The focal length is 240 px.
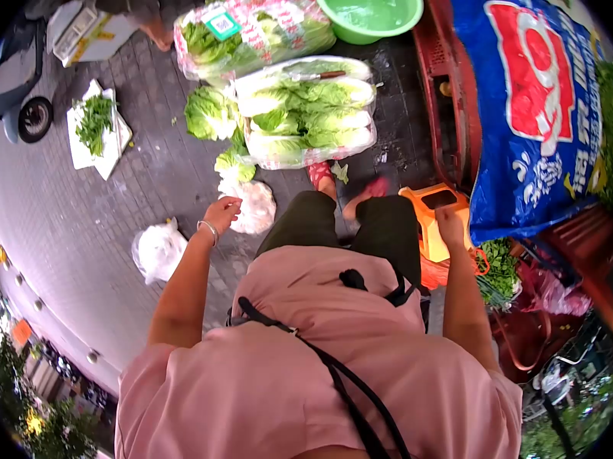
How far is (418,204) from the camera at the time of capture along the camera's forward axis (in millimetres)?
930

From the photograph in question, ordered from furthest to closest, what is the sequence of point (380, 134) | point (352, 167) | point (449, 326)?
1. point (352, 167)
2. point (380, 134)
3. point (449, 326)

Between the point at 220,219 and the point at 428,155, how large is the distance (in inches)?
38.09

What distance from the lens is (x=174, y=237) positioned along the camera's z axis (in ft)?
3.808

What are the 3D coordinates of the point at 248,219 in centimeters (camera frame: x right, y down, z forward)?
(-27.2, -4.6, 107.8)

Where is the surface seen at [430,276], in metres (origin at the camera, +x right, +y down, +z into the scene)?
(0.678, 0.256, 1.140)

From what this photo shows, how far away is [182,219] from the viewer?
116.5 cm

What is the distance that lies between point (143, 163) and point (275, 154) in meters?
0.811

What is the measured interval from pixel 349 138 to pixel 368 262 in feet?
1.825

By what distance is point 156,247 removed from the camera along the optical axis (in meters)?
1.047

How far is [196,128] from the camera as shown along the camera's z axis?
889mm

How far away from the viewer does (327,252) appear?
37.9 centimetres

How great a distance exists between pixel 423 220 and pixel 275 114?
2.285 feet

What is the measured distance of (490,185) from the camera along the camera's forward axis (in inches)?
22.21

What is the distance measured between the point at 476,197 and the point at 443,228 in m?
0.278

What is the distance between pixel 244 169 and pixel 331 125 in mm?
458

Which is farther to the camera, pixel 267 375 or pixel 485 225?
pixel 485 225

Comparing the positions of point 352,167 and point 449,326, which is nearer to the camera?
point 449,326

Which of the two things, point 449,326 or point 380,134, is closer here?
point 449,326

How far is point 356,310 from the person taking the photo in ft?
0.814

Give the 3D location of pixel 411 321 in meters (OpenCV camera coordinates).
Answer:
(0.152, 0.134, 0.300)

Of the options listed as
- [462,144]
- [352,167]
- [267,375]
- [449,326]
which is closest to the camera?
[267,375]

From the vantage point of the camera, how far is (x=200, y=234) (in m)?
0.424
